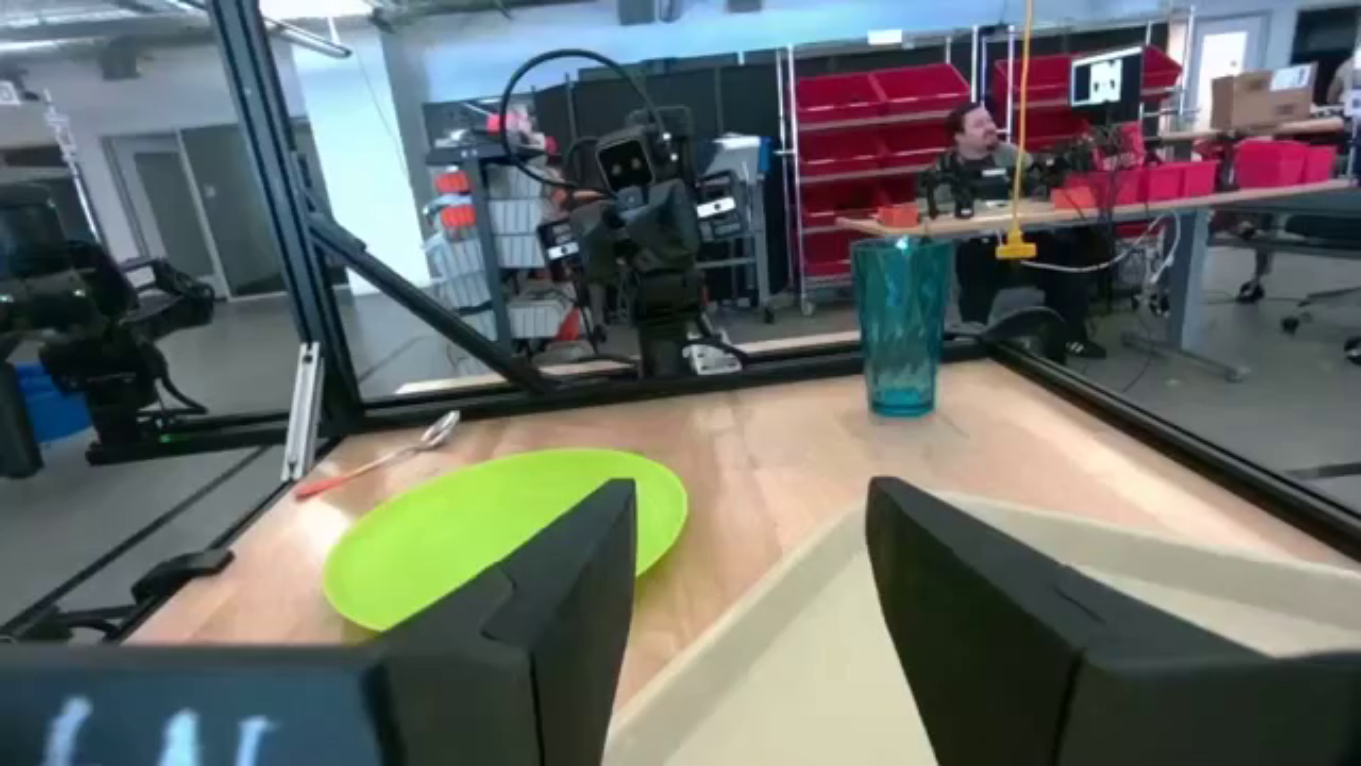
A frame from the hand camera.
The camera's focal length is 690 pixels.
Operator: How wide should I open the fingers to get around the cup (cm)?
Robot: 7.0
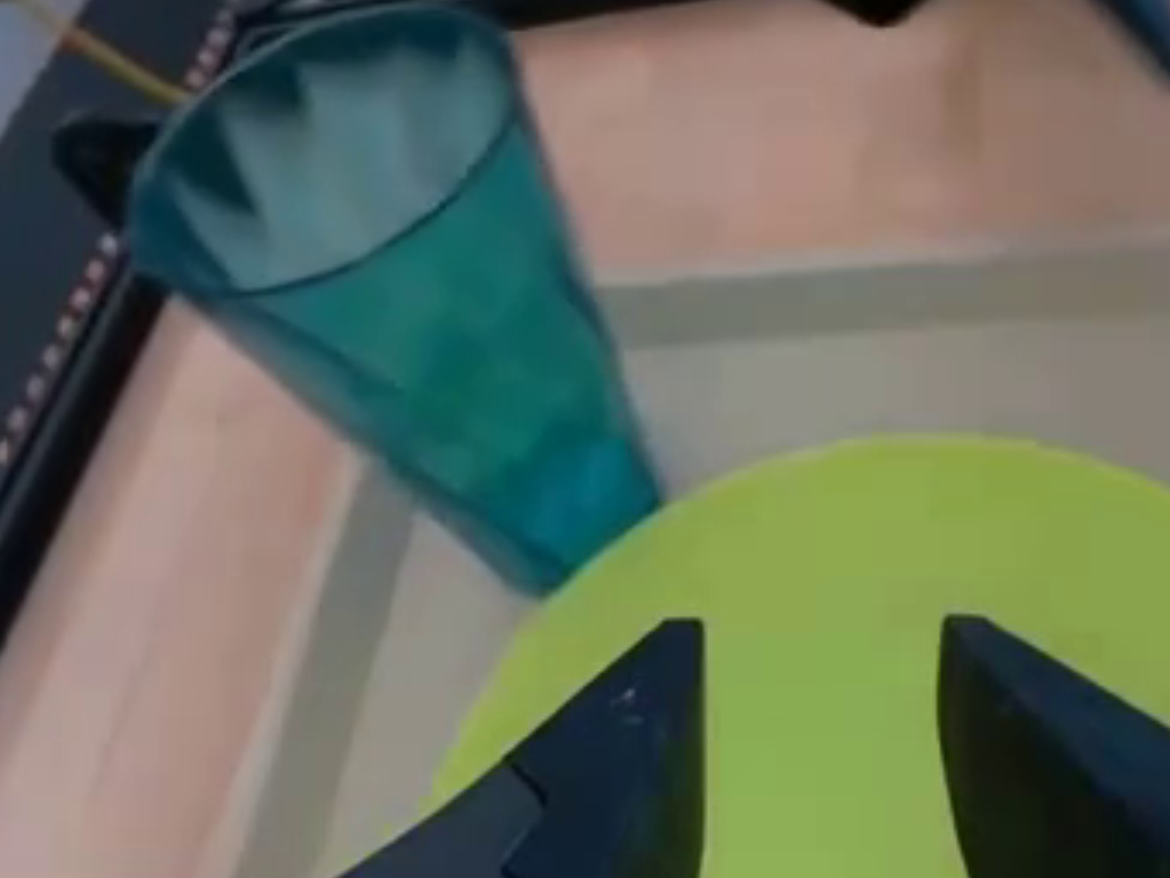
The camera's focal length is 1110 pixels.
Operator: How wide should I open the fingers to get around the teal cup (cm)?
Robot: 7.7
